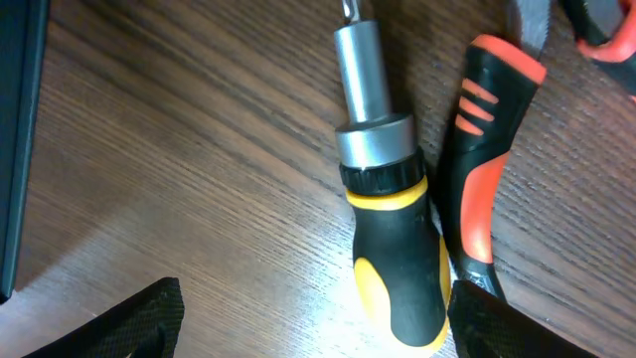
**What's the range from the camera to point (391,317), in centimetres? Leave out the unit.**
9.9

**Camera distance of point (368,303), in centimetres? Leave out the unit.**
10.2

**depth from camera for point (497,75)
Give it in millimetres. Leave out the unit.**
78

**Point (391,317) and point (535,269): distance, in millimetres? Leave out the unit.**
63

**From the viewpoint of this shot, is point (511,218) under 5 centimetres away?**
No

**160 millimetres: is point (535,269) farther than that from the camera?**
No

